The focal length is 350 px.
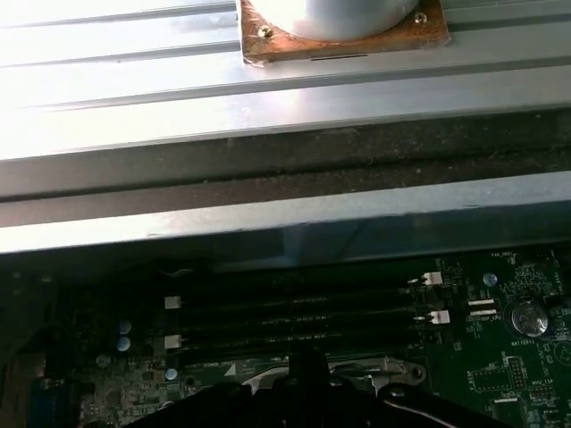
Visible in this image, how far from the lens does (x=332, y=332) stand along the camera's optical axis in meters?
0.199

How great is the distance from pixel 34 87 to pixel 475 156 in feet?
1.070

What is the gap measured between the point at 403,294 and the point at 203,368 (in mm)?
122

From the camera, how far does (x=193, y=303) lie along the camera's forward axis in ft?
0.676

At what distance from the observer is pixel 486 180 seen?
67 millimetres

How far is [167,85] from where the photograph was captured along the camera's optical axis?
272 mm

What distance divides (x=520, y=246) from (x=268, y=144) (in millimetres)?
202

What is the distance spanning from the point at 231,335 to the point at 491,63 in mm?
272

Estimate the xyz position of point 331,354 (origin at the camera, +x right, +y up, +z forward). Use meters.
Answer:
(0.025, -0.079, 0.196)

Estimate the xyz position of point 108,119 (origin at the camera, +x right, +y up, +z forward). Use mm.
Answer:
(-134, 72, 266)

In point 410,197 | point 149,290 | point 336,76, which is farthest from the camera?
point 336,76

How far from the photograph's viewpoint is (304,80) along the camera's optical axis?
269 mm

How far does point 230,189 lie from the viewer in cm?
6.7

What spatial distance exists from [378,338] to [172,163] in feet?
0.556

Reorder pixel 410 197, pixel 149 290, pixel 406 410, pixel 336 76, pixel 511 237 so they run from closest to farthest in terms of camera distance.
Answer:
pixel 410 197 → pixel 406 410 → pixel 511 237 → pixel 149 290 → pixel 336 76

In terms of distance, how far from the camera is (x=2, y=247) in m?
0.066

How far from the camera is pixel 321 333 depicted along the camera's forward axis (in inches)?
7.83

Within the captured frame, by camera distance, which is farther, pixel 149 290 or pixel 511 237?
pixel 149 290

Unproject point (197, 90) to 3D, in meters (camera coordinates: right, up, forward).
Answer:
(-0.068, 0.094, 0.270)

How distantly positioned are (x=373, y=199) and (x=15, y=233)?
68 mm

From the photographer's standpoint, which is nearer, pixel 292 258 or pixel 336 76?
pixel 292 258

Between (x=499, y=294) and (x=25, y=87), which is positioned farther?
(x=25, y=87)

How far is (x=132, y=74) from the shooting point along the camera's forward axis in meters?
0.276
